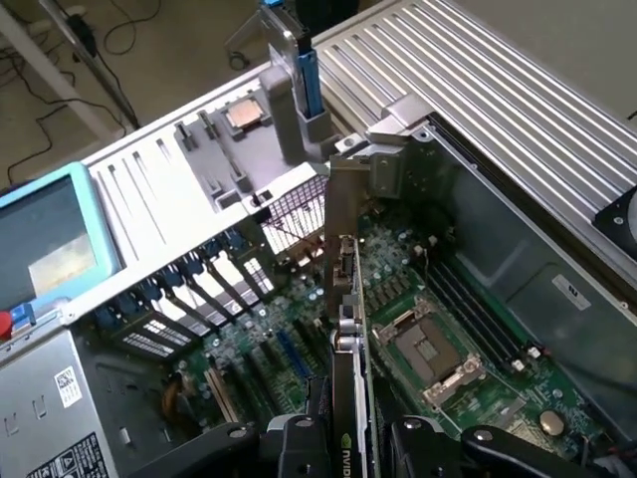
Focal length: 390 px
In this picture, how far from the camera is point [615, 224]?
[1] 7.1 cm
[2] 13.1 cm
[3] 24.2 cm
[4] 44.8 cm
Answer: [4] 44.8 cm
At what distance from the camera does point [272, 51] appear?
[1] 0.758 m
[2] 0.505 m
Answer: [2] 0.505 m
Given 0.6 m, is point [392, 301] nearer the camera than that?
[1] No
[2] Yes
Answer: [2] Yes
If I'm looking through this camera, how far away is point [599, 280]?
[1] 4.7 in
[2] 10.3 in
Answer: [2] 10.3 in
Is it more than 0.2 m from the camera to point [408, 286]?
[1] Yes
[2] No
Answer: [1] Yes
